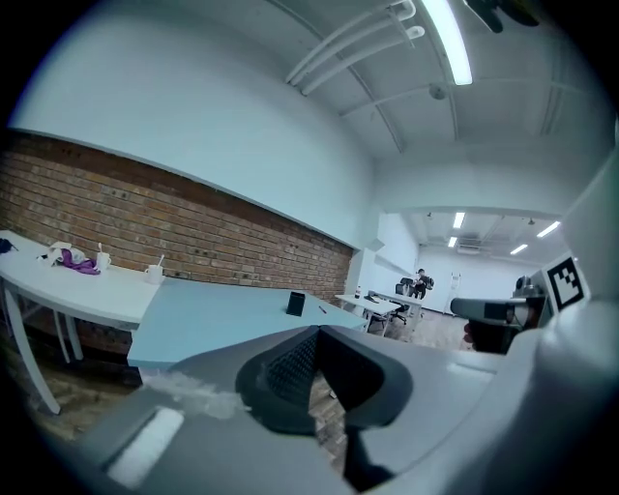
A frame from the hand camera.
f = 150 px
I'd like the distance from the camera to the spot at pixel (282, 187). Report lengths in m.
1.09 meters.
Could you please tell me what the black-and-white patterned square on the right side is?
It looks like a printed fiducial marker tag.
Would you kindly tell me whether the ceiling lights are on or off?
Switched on.
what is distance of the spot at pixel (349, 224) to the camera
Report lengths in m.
1.75 meters.
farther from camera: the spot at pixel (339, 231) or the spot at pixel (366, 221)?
The spot at pixel (366, 221).
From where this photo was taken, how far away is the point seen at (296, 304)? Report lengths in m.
0.76 meters.
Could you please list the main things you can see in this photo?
There are tables, white mugs, a purple item, a small black object, a brick wall, ceiling lights and a gripper in view.
